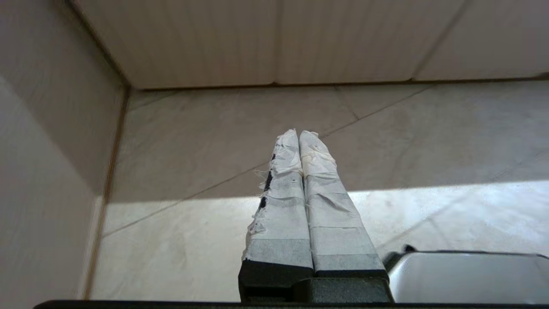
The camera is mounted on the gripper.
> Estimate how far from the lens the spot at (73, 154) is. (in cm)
60.5cm.
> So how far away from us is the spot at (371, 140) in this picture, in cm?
82.5cm.
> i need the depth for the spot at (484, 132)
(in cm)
84.7cm.
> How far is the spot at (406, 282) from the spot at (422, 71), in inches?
25.0in.
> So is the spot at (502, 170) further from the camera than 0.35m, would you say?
Yep.
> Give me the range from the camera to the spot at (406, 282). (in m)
0.440m.
